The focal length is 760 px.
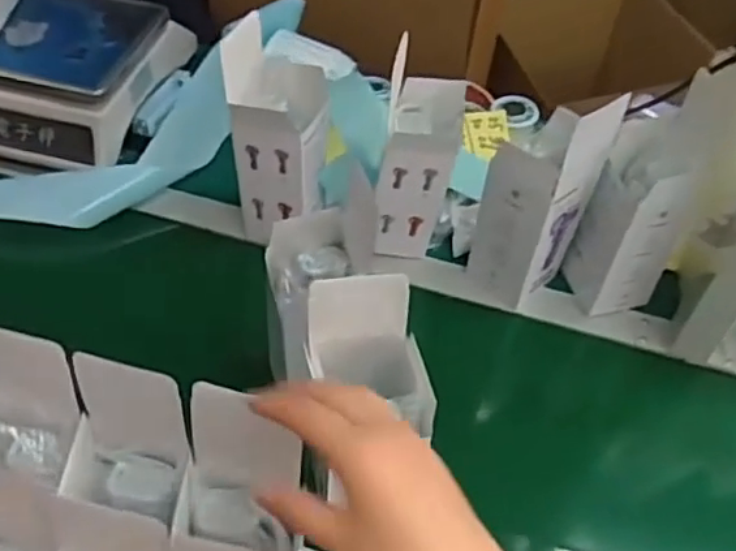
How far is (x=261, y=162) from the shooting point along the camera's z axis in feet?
2.463

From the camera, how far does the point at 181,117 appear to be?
36.86 inches

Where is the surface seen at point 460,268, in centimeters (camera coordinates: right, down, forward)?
(10.0, -0.7, 82.6)

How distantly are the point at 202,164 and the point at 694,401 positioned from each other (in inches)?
24.43

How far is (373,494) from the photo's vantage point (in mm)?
319

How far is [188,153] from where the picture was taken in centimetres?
90.1

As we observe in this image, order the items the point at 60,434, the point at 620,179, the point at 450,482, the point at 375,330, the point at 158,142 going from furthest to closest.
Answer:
the point at 158,142
the point at 620,179
the point at 375,330
the point at 60,434
the point at 450,482

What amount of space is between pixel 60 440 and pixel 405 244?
438 mm

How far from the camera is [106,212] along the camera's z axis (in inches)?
33.60

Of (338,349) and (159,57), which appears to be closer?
(338,349)

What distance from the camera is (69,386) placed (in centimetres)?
46.9

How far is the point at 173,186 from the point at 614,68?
1205mm

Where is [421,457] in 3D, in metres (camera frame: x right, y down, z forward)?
(0.023, 0.079, 0.328)

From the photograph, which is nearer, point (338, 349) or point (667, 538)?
point (338, 349)

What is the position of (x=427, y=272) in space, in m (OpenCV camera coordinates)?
(0.065, -0.003, 0.834)

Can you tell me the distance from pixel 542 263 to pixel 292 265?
27.6 cm

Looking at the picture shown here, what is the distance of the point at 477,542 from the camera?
0.318 metres

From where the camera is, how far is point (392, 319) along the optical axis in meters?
0.536

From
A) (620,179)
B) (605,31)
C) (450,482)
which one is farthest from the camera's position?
(605,31)

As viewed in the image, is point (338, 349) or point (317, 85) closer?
point (338, 349)

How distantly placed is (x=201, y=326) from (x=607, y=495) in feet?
1.858

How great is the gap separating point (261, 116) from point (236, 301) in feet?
0.977

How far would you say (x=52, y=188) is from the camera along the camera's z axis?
863 mm
